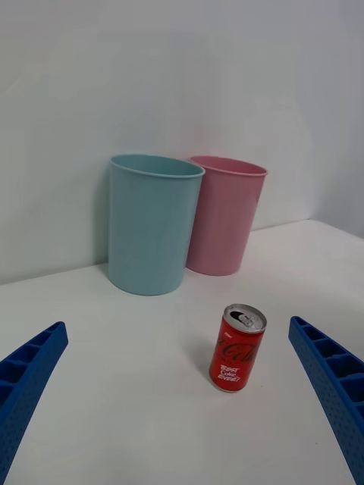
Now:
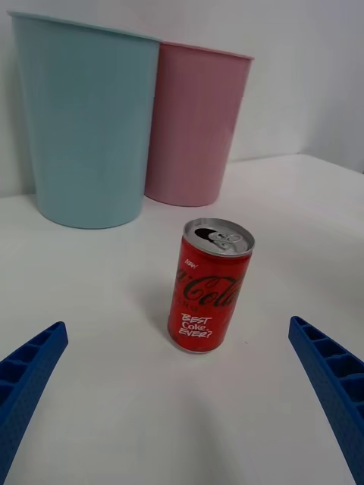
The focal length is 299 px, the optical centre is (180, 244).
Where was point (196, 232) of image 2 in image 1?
[231, 314]
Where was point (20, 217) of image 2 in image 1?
[97, 284]
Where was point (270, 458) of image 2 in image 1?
[277, 460]
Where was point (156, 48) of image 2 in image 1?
[201, 178]
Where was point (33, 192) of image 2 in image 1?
[103, 263]
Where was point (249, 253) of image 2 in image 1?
[263, 330]
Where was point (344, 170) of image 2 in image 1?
[348, 236]
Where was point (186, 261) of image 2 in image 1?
[225, 333]
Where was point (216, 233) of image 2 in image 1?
[243, 315]
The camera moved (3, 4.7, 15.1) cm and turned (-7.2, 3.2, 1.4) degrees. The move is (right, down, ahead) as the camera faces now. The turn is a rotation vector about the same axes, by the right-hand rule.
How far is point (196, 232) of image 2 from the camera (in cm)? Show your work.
Same point in image 1: (231, 314)
Lens distortion: small
Corrected for the turn = (231, 314) rotated by (7.2, -3.2, -1.4) degrees = (214, 274)
Shift in y = 274 − 232 = 42 px
Pixels from centre = 274 − 244 = 30 px
Depth = (focal length × move down − pixels from centre × move ahead) / shift = (299 × 4.7 − 30 × 15.1) / 42 = (1405.3 − 453) / 42 = 952.3 / 42 = 22.7 cm
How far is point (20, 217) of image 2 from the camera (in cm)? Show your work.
Same point in image 1: (97, 284)
Lens distortion: small
Corrected for the turn = (97, 284) rotated by (7.2, -3.2, -1.4) degrees = (80, 249)
Shift in x = 80 − 20 = 60 px
Pixels from centre = 80 − 180 = -100 px
Depth = (focal length × move right − pixels from centre × move ahead) / shift = (299 × 3 − (-100) × 15.1) / 60 = (897 − (-1510)) / 60 = 2407 / 60 = 40.1 cm
